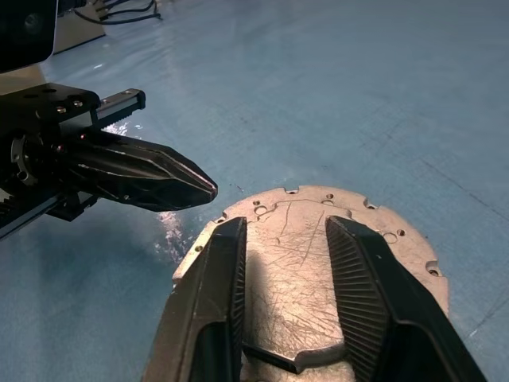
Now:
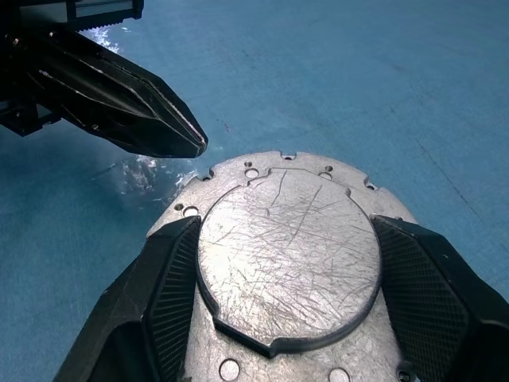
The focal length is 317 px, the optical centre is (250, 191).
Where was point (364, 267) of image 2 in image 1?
hidden
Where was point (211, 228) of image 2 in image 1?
hidden
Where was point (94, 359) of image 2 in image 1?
on the gripper
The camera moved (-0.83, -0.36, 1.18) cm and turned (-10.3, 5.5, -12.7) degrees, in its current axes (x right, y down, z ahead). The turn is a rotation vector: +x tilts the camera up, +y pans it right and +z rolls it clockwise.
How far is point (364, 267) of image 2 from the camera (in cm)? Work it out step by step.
Same point in image 1: hidden, so can't triangulate
Depth: about 8.8 cm
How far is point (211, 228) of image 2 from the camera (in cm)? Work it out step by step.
Same point in image 1: hidden, so can't triangulate
Depth: about 9.8 cm
